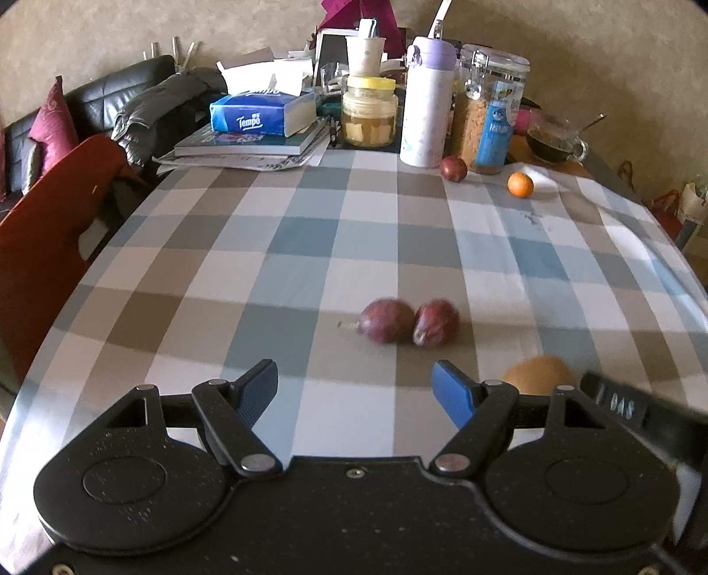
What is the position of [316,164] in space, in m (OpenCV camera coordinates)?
(-0.058, -0.178, 0.450)

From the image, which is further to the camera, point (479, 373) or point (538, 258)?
point (538, 258)

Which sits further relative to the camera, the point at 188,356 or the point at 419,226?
the point at 419,226

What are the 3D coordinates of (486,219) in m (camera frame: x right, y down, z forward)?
(0.157, -0.083, 0.372)

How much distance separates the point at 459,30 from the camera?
1086 millimetres

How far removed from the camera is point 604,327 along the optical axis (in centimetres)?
26.2

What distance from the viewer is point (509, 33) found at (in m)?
1.044

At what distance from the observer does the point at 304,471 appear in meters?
0.058

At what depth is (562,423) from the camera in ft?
0.216

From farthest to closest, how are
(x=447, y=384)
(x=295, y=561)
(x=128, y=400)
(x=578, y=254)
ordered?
(x=578, y=254), (x=447, y=384), (x=128, y=400), (x=295, y=561)

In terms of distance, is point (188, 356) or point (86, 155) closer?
point (188, 356)

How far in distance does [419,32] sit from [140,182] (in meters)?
1.335

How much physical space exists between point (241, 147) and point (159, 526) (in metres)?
0.522

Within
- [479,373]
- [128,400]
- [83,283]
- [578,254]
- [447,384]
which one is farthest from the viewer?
[578,254]

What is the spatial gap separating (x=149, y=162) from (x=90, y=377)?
54.2cm

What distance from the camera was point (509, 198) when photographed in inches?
16.18

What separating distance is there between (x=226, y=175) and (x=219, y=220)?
0.118 meters

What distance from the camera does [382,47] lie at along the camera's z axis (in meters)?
0.454

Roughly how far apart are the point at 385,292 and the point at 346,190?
174 mm

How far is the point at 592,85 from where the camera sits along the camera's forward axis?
1.107m

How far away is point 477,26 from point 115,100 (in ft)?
5.907

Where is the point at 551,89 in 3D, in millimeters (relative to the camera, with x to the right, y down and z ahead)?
(954, -974, 1193)

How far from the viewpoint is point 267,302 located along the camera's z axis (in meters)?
0.274
